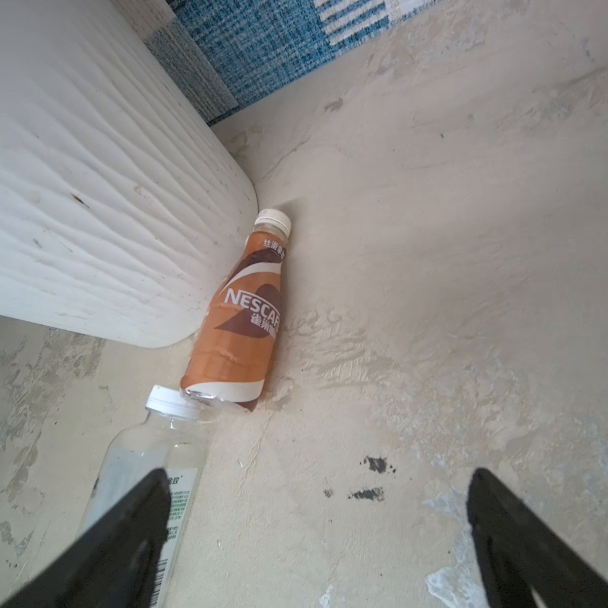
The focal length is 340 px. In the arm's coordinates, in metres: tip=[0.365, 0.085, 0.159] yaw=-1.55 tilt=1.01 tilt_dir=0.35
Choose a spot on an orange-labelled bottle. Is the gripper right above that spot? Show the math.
Orange-labelled bottle: at (243, 315)
Going straight down, the gripper lands at: (422, 488)
Offset right in the image ≈ -0.102 m
Offset up in the image ≈ 0.105 m
Image right, in the arm's axes = (cos(yaw), sin(yaw)) = (cos(-1.55), sin(-1.55)) = (0.021, -1.000)
Image up, in the arm's axes = (-sin(yaw), cos(yaw)) = (1.000, 0.021)
Move = offset right * image right + offset up * image up = -0.102 * (0.021, -1.000) + 0.105 * (1.000, 0.021) = (0.103, 0.104) m
Target = tip + move = (0.365, 0.085) + (0.103, 0.104) = (0.468, 0.189) m
Distance to move = sqrt(0.103^2 + 0.104^2) = 0.146 m
Lined up (within 0.02 m)? 0.146 >= 0.02, so no
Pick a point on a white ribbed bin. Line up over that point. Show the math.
White ribbed bin: at (23, 184)
Going straight down, the gripper lands at: (422, 488)
Offset right in the image ≈ -0.152 m
Offset up in the image ≈ 0.136 m
Image right, in the arm's axes = (cos(yaw), sin(yaw)) = (cos(-1.55), sin(-1.55)) = (0.021, -1.000)
Image up, in the arm's axes = (-sin(yaw), cos(yaw)) = (1.000, 0.021)
Move = offset right * image right + offset up * image up = -0.152 * (0.021, -1.000) + 0.136 * (1.000, 0.021) = (0.133, 0.155) m
Target = tip + move = (0.365, 0.085) + (0.133, 0.155) = (0.498, 0.240) m
Distance to move = sqrt(0.133^2 + 0.155^2) = 0.204 m
Lined up already (within 0.02 m)? 0.204 >= 0.02, so no
